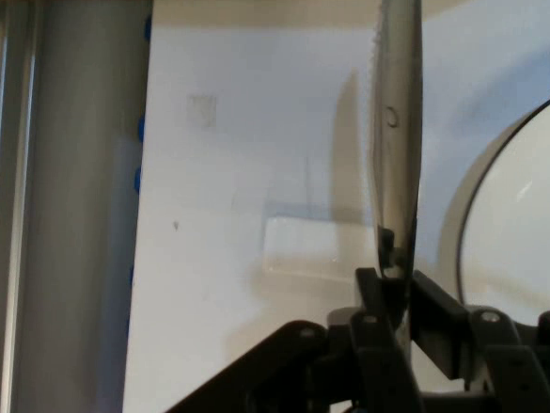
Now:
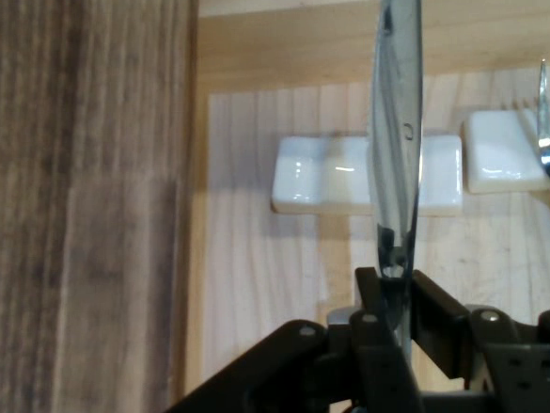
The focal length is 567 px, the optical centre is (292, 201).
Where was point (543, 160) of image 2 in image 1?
out of view
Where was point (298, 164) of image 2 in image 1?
out of view
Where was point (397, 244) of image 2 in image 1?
moved
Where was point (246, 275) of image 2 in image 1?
out of view
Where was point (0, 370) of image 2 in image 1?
out of view
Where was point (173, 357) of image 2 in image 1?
out of view
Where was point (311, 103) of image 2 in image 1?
out of view
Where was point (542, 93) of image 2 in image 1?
out of view
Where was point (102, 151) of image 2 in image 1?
out of view
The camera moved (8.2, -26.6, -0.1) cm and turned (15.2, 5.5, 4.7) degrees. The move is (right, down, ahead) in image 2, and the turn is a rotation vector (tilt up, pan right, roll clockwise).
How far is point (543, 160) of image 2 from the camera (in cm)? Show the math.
Match in image 1: out of view, so can't triangulate
Depth by eye ~ 29.7 cm
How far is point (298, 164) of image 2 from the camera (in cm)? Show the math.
Match in image 1: out of view, so can't triangulate
Depth by eye ~ 33.2 cm
